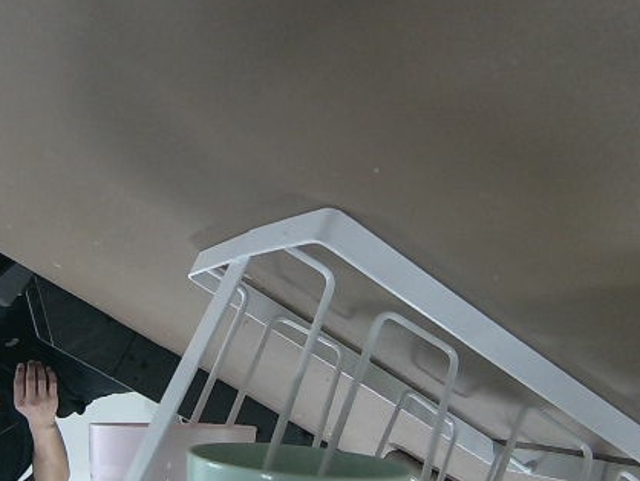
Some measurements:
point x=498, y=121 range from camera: 17.3cm.
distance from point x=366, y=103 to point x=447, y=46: 3.4cm.
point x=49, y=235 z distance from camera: 46.1cm.
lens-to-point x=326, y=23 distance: 16.7cm.
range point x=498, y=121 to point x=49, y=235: 36.4cm.
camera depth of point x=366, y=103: 18.8cm.
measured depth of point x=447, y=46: 15.8cm.
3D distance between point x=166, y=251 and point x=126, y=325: 27.7cm.
